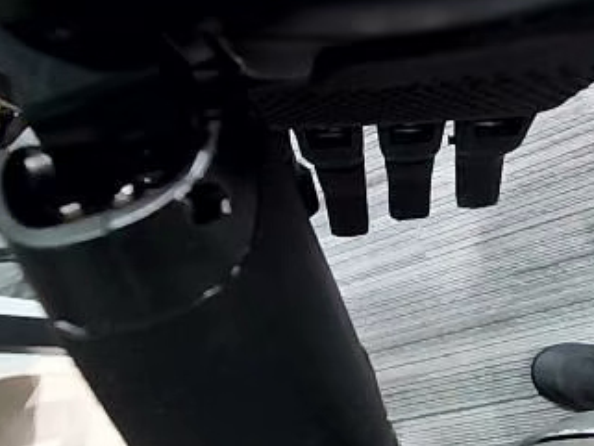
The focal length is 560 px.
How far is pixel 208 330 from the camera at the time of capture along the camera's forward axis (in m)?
0.076

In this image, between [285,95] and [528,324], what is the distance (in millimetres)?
596

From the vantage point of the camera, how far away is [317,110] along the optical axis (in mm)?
74

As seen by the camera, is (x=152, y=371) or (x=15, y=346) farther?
(x=15, y=346)

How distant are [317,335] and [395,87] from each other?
0.130 feet

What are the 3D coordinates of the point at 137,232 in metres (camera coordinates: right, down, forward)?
(-0.018, 0.001, 0.067)

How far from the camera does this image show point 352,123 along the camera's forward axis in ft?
0.256

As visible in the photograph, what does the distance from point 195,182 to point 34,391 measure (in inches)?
19.38

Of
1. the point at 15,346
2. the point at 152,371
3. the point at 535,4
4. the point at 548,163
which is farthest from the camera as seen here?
the point at 548,163

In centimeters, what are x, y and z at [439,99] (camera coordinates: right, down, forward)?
(1.8, -1.6, 7.2)

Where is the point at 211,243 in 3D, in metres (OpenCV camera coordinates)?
(-0.011, 0.003, 0.072)

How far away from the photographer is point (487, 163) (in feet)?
0.418

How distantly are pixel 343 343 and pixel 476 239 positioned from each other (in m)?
0.591

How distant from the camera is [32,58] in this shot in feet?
0.211

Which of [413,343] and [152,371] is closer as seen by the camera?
[152,371]

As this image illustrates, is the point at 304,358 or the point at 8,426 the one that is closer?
the point at 304,358

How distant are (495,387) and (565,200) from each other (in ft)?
0.734

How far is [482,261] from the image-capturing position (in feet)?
2.090

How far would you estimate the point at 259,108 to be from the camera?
0.242 feet

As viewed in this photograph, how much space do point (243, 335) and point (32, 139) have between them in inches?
1.44

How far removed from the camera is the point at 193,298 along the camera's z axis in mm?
73

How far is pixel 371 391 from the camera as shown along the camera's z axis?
0.101 meters

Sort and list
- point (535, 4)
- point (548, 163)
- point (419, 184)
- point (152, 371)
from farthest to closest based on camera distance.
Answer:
1. point (548, 163)
2. point (419, 184)
3. point (152, 371)
4. point (535, 4)
